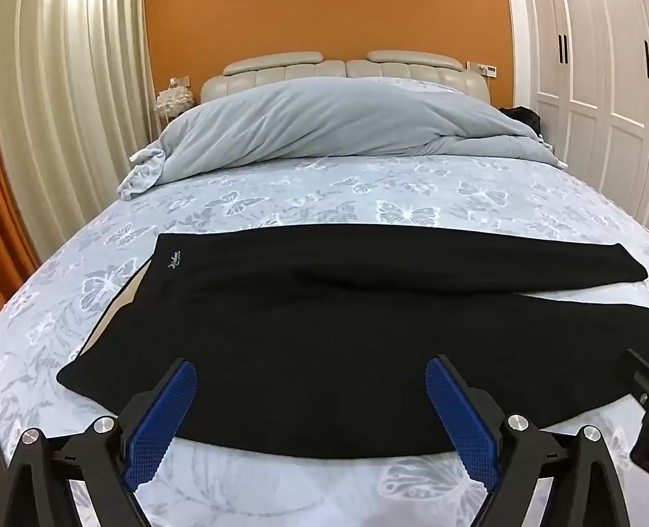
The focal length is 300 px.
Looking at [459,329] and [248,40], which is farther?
[248,40]

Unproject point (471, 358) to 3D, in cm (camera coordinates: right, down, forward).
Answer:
(15.1, 9.4, 27.1)

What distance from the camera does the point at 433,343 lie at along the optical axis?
0.957 ft

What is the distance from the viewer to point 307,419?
0.23 m

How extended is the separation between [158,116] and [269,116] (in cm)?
162.8

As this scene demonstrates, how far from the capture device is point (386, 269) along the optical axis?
0.36 metres

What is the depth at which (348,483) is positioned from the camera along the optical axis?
18.7cm

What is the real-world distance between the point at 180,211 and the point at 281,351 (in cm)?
53.5

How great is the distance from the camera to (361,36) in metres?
1.60

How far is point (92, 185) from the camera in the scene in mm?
1325

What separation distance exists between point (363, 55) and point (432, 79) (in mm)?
500

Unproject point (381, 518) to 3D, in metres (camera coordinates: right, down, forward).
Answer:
(0.044, 0.184, 0.159)

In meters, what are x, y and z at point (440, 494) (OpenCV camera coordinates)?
(0.092, 0.175, 0.168)

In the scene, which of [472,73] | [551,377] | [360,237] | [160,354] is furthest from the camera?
[472,73]

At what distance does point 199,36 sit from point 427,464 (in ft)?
8.34

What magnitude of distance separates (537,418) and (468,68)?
7.614 feet

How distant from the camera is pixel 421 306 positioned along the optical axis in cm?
33.8

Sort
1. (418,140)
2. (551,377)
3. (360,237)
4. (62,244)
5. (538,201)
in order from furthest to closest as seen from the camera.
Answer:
1. (62,244)
2. (418,140)
3. (538,201)
4. (360,237)
5. (551,377)

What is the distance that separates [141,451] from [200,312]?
0.30 meters

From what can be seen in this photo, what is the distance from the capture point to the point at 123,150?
1.57 meters

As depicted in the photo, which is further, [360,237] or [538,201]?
[538,201]

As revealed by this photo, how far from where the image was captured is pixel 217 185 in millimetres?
812

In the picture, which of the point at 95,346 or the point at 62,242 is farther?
the point at 62,242
